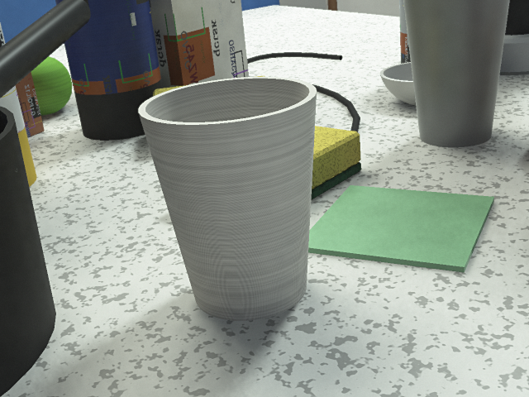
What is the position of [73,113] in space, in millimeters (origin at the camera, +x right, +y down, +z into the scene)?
(-191, -84, 693)

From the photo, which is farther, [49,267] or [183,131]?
[49,267]

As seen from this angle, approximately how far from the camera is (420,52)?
18.70 inches

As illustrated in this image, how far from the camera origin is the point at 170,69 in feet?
2.063

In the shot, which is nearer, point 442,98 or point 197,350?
point 197,350

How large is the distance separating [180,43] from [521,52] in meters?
0.315

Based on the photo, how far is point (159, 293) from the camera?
340 mm

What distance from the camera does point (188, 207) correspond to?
0.943 ft

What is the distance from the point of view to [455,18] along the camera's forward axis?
449mm

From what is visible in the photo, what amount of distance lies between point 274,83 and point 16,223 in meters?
0.130

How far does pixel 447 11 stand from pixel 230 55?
26.7cm

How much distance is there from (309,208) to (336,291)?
4.5 centimetres

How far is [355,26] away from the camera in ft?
3.301

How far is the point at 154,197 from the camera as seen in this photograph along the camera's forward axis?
46.0 centimetres

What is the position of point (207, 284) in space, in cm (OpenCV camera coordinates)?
(-2.5, 3.8, 30.6)

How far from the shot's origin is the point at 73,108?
71.2 centimetres

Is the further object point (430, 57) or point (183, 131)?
point (430, 57)
